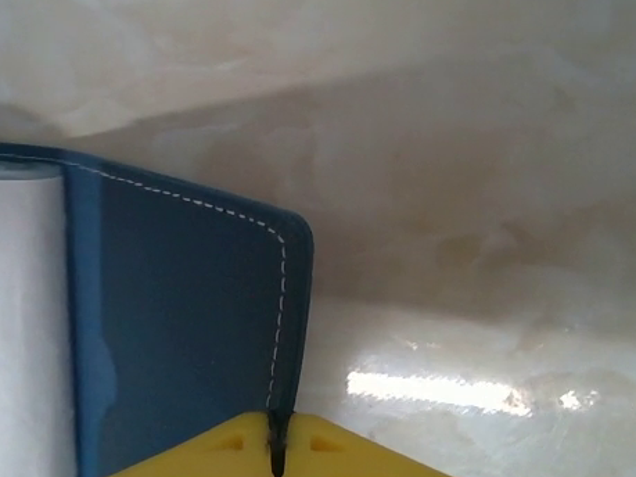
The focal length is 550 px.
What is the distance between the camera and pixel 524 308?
113mm

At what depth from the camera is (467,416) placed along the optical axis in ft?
0.400

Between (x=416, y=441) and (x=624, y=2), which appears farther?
(x=416, y=441)

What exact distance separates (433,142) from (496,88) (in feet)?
0.049

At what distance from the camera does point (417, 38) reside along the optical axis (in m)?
0.104

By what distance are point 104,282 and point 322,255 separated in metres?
0.055

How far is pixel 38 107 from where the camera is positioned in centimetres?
12.6

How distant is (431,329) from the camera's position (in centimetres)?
11.9

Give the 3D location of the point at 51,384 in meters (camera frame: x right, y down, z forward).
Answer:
(-0.067, 0.037, 0.132)

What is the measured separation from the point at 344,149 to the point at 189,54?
0.128 ft

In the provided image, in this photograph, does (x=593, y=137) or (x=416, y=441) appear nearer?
(x=593, y=137)

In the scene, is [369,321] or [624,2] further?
[369,321]

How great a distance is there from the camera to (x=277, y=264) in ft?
0.391

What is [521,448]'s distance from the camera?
121mm

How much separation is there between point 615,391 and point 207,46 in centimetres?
10.9

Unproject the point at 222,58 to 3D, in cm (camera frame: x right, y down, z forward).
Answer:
(-2.0, -3.8, 11.3)

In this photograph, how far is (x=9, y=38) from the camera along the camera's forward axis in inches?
4.86

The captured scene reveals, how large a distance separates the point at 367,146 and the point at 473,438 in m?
0.068

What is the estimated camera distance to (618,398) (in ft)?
0.372

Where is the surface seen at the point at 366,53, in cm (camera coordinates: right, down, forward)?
(0.9, -3.6, 10.7)

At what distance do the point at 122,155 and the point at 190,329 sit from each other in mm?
44
